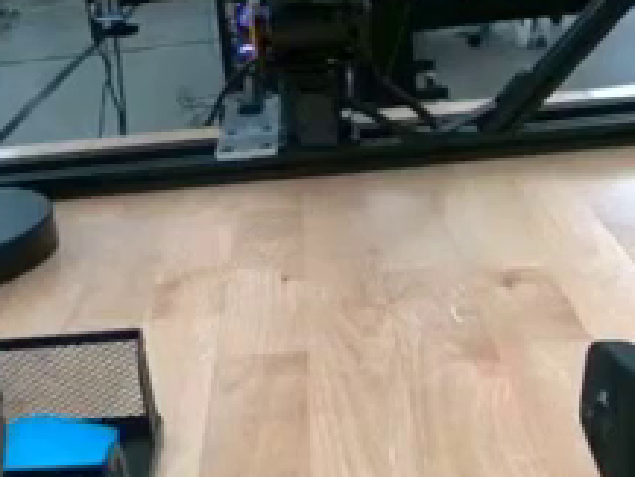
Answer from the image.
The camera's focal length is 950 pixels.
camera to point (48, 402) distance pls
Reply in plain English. The scene depth at point (48, 402) is 43.0 cm.
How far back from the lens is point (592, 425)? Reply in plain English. Point (592, 425) lies at roughly 11.2 cm from the camera.
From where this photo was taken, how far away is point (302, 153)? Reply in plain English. The picture puts point (302, 153) at a depth of 75.4 cm.
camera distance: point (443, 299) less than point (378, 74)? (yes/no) yes
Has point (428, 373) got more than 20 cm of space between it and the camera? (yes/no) yes
